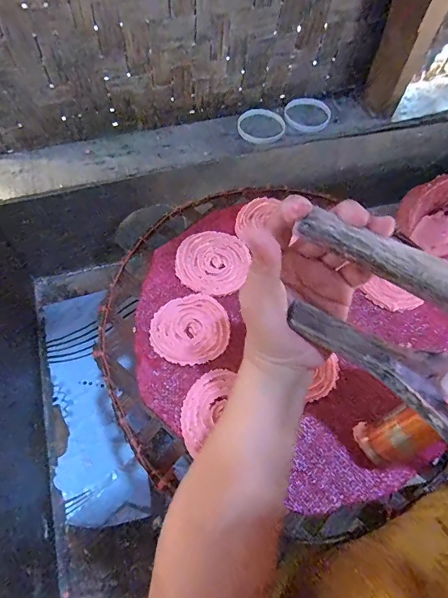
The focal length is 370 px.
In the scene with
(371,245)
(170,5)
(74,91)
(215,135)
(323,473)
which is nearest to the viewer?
(371,245)

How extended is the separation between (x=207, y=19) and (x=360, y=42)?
0.926 feet

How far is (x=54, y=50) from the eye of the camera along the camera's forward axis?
51.8cm

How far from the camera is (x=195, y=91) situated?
0.644 metres

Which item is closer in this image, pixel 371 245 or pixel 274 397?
pixel 371 245

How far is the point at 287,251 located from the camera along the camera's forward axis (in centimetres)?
25.3

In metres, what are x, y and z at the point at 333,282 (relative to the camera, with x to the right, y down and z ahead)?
(0.078, -0.012, 0.261)

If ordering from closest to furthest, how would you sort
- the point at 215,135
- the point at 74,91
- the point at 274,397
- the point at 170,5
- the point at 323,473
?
the point at 274,397
the point at 323,473
the point at 170,5
the point at 74,91
the point at 215,135

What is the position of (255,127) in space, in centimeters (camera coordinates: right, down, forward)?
(5.8, -32.1, 68.8)

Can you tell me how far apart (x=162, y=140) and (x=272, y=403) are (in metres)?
0.562

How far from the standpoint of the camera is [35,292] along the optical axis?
61.1cm

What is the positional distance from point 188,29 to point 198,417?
1.808 ft

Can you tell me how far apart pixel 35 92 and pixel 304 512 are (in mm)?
662

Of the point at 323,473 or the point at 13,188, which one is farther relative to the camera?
the point at 13,188

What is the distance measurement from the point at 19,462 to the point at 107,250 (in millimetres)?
358

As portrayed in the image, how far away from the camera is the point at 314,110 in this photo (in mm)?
700

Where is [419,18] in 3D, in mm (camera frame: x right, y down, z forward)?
(306, -440, 576)

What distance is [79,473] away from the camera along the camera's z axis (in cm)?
50.5

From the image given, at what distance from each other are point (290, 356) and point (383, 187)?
1.767 feet

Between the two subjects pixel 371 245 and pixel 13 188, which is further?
pixel 13 188

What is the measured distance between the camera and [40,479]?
1.611 ft

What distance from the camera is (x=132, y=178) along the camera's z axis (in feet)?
2.048

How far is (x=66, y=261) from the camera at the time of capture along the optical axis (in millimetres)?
643
